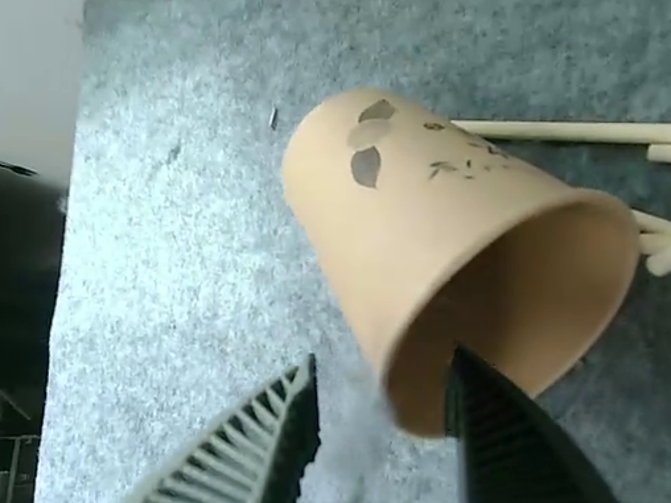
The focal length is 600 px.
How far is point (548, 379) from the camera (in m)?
0.163
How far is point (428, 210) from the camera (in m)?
0.130
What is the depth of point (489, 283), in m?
0.185
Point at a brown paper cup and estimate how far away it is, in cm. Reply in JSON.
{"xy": [449, 242], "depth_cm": 12.1}
